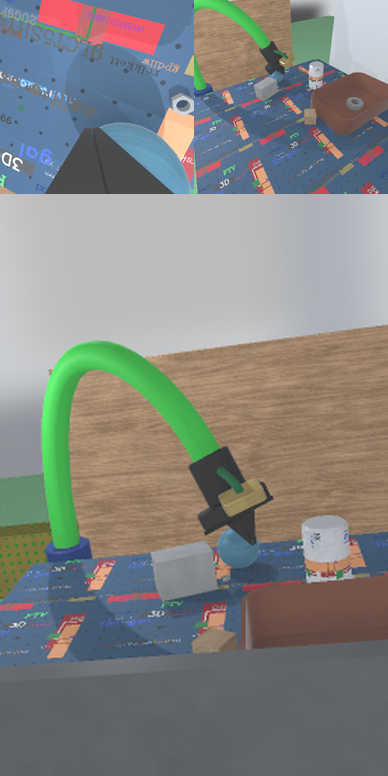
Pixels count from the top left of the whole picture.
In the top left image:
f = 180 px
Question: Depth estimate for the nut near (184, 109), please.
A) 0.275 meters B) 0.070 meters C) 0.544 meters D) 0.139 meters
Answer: D

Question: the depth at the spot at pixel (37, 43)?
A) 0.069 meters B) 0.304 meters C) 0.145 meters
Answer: C

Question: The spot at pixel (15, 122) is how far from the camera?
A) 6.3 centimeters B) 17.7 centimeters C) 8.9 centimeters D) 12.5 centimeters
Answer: B

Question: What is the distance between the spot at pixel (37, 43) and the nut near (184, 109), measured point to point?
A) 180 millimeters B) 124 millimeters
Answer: B

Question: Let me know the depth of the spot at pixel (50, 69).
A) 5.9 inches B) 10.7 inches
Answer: A

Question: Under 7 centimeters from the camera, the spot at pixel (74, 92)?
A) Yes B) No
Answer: B

